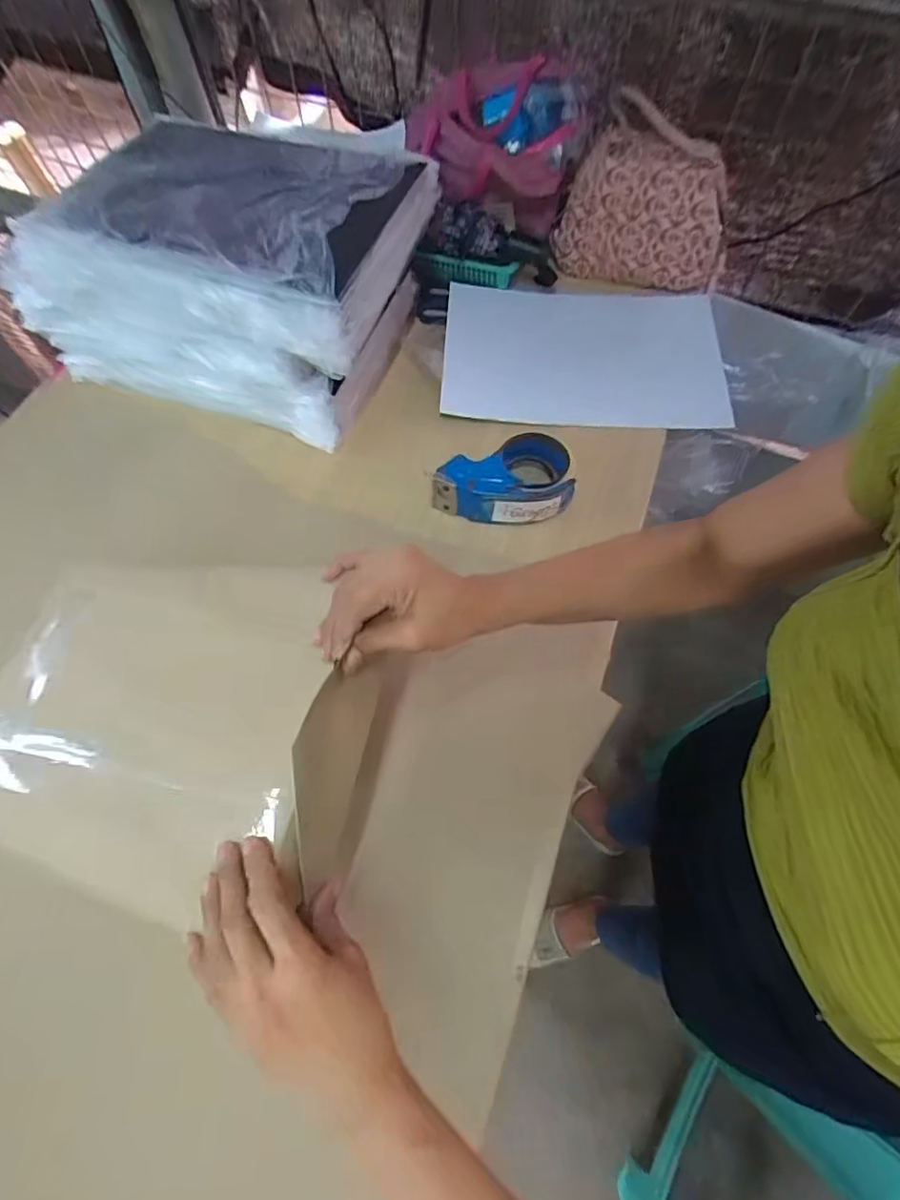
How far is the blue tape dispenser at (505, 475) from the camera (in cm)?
66.1
